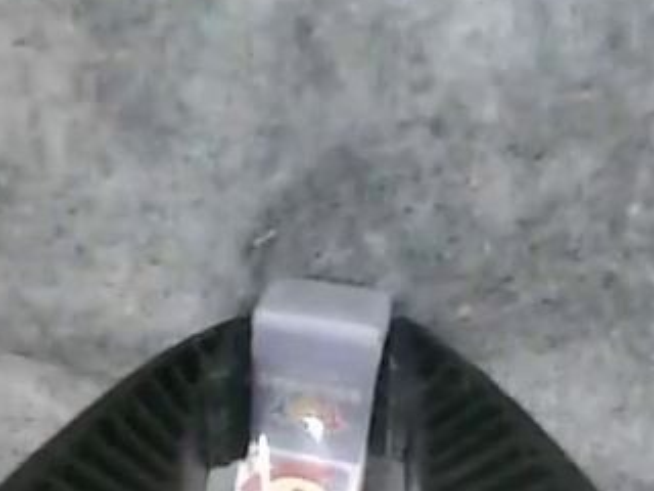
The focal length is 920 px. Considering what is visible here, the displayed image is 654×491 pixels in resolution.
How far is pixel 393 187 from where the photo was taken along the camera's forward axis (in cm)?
11.7

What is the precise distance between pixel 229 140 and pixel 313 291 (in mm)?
22

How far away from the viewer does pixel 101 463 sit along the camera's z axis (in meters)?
0.101

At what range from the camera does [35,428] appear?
13.4cm

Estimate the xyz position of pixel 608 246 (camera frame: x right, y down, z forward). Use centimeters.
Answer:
(3.6, 0.0, 11.7)

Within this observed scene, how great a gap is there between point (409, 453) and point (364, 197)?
3.2 centimetres

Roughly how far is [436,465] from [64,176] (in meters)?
0.060

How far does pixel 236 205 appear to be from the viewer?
0.392 ft

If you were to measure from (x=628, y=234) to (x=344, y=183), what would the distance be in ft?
0.120

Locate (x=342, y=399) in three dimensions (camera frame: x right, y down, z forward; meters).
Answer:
(0.002, 0.019, 0.115)

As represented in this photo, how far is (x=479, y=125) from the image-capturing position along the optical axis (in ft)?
0.370

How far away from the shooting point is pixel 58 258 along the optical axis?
124 mm

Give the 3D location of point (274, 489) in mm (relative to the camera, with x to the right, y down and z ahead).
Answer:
(-7, 32, 121)

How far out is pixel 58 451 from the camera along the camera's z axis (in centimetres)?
10.1

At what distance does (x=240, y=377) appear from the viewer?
115 millimetres

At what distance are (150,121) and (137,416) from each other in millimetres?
36

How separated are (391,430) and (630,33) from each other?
0.182 feet

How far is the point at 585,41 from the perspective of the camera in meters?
0.108
